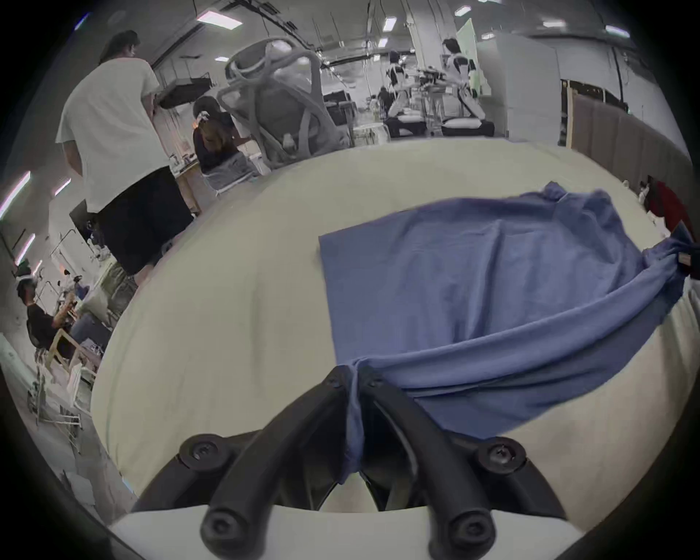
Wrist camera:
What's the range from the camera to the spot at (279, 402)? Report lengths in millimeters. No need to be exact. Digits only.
167
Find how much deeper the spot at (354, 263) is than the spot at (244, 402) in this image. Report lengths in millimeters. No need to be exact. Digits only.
97
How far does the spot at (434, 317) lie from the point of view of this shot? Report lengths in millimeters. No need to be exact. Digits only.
189
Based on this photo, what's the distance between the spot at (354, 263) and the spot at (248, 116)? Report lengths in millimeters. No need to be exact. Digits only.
1037
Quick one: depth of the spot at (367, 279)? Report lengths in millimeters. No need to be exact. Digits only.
245
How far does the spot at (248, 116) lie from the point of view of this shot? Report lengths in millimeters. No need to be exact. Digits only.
727
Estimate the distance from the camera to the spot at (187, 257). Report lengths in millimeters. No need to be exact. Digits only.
471
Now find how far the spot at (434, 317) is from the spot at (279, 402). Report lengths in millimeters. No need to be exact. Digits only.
169
